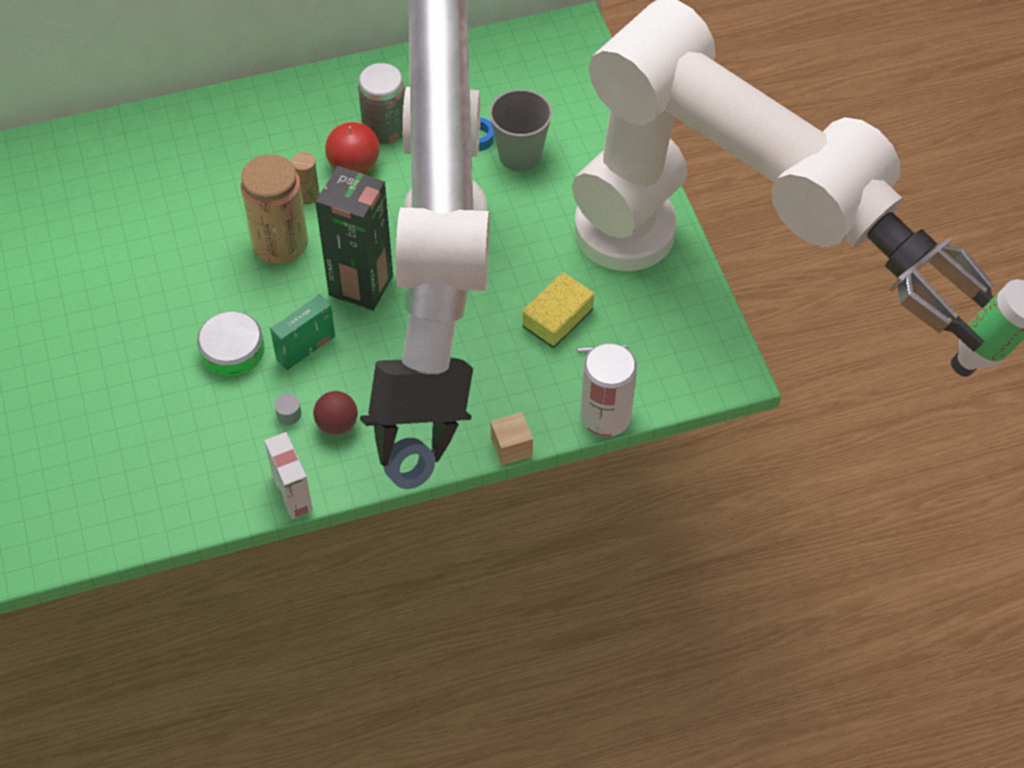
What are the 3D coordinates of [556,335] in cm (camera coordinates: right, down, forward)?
(5.8, -6.3, 222.8)

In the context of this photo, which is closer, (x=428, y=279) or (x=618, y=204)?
(x=428, y=279)

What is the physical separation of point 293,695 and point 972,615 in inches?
43.24

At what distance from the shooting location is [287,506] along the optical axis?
209.6 centimetres

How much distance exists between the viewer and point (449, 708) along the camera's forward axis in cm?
266.5

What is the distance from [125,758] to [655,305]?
109.2 centimetres

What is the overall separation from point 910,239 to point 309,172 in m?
0.83

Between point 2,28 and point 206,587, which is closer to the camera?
point 2,28

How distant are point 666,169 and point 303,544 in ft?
3.19

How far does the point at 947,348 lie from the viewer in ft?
9.99

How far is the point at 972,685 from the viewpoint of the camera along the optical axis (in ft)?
8.83

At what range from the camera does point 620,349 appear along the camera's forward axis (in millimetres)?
2101

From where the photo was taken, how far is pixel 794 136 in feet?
6.55

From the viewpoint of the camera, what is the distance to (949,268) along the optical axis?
6.582 ft

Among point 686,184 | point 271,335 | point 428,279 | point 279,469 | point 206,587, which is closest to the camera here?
point 428,279

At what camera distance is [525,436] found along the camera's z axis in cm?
212.6

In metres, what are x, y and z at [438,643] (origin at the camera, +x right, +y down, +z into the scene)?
(-0.118, 0.415, 2.726)
